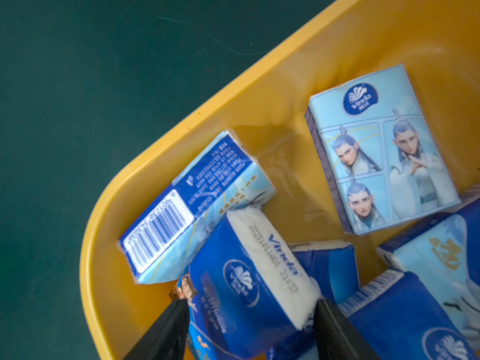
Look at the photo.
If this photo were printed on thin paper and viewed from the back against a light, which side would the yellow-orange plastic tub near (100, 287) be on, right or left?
Right
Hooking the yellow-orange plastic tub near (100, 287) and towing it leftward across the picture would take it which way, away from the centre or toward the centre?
Away from the centre
